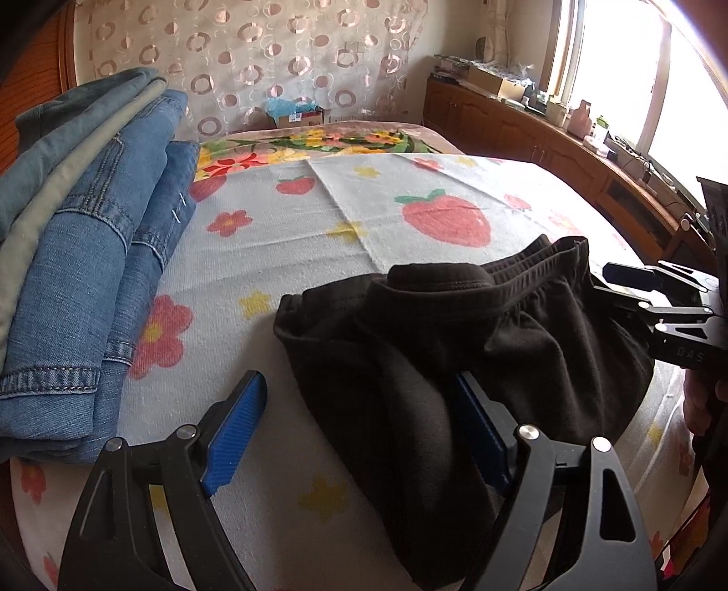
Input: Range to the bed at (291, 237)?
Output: 18 cm
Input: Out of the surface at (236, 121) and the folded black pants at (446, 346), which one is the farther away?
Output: The surface at (236, 121)
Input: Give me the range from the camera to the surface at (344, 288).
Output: 12 cm
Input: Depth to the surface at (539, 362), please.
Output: 10 cm
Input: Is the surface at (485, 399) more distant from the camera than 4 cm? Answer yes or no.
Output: Yes
